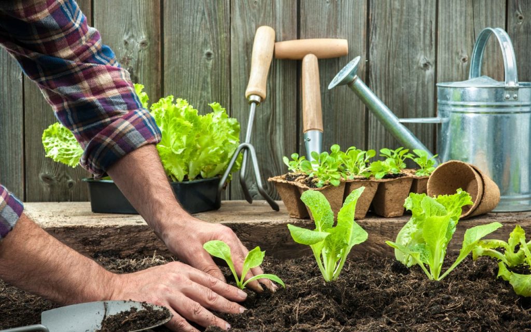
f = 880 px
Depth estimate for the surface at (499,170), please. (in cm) 144.0 centimeters
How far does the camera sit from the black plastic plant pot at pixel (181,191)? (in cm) 144.2 centimeters
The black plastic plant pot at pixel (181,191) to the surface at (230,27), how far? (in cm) 35.3 centimeters
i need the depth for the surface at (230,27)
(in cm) 161.9 centimeters
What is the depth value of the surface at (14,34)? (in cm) 114.8 centimeters
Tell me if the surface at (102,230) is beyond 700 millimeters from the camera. Yep
